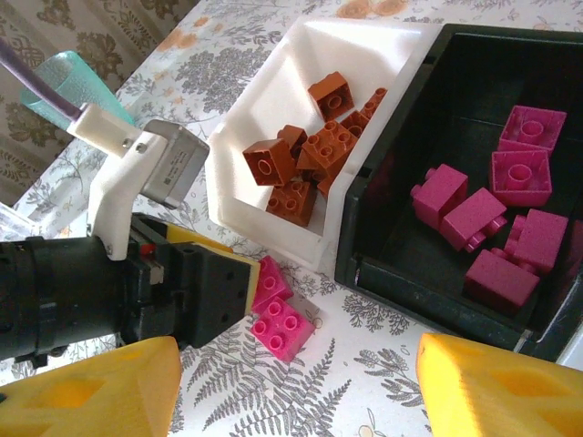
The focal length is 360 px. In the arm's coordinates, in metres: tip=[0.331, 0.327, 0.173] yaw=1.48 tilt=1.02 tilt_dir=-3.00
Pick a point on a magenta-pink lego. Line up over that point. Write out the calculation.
Magenta-pink lego: at (282, 330)
Going straight down, the gripper lands at: (385, 397)
Gap right in the image ≈ -0.060 m
Gap up in the image ≈ 0.043 m
Image right, in the arm's axes = (cos(yaw), sin(yaw)) = (cos(1.48), sin(1.48)) = (0.091, 0.996)
Image up, in the arm's axes = (-sin(yaw), cos(yaw)) = (-0.996, 0.091)
Move = gap right * image right + gap up * image up = -0.060 * (0.091, 0.996) + 0.043 * (-0.996, 0.091) = (-0.048, -0.056) m
New position = tip + move = (0.331, 0.327) + (-0.048, -0.056) = (0.283, 0.271) m
Distance to move = sqrt((-0.048)^2 + (-0.056)^2) = 0.074 m
Lined up to begin with (within 0.02 m)? 0.074 >= 0.02, so no
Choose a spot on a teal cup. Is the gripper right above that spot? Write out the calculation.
Teal cup: at (66, 72)
Going straight down, the gripper lands at: (385, 397)
Gap right in the image ≈ -0.291 m
Gap up in the image ≈ 0.330 m
Image right, in the arm's axes = (cos(yaw), sin(yaw)) = (cos(1.48), sin(1.48)) = (0.091, 0.996)
Image up, in the arm's axes = (-sin(yaw), cos(yaw)) = (-0.996, 0.091)
Move = gap right * image right + gap up * image up = -0.291 * (0.091, 0.996) + 0.330 * (-0.996, 0.091) = (-0.355, -0.260) m
New position = tip + move = (0.331, 0.327) + (-0.355, -0.260) = (-0.024, 0.067) m
Distance to move = sqrt((-0.355)^2 + (-0.260)^2) = 0.440 m
Lined up (within 0.02 m)? 0.440 >= 0.02, so no
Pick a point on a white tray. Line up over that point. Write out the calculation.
White tray: at (369, 52)
Going straight down, the gripper lands at: (385, 397)
Gap right in the image ≈ 0.032 m, ignoring height (the point only appears left of the landing spot because of the viewpoint)
Gap up in the image ≈ 0.236 m
Image right, in the arm's axes = (cos(yaw), sin(yaw)) = (cos(1.48), sin(1.48)) = (0.091, 0.996)
Image up, in the arm's axes = (-sin(yaw), cos(yaw)) = (-0.996, 0.091)
Move = gap right * image right + gap up * image up = 0.032 * (0.091, 0.996) + 0.236 * (-0.996, 0.091) = (-0.232, 0.053) m
New position = tip + move = (0.331, 0.327) + (-0.232, 0.053) = (0.099, 0.380) m
Distance to move = sqrt((-0.232)^2 + 0.053^2) = 0.238 m
Lined up to begin with (within 0.02 m)? 0.238 >= 0.02, so no
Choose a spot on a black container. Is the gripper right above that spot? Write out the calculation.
Black container: at (478, 72)
Going straight down, the gripper lands at: (385, 397)
Gap right in the image ≈ 0.099 m
Gap up in the image ≈ 0.190 m
Image right, in the arm's axes = (cos(yaw), sin(yaw)) = (cos(1.48), sin(1.48)) = (0.091, 0.996)
Image up, in the arm's axes = (-sin(yaw), cos(yaw)) = (-0.996, 0.091)
Move = gap right * image right + gap up * image up = 0.099 * (0.091, 0.996) + 0.190 * (-0.996, 0.091) = (-0.180, 0.116) m
New position = tip + move = (0.331, 0.327) + (-0.180, 0.116) = (0.151, 0.443) m
Distance to move = sqrt((-0.180)^2 + 0.116^2) = 0.214 m
Lined up (within 0.02 m)? 0.214 >= 0.02, so no
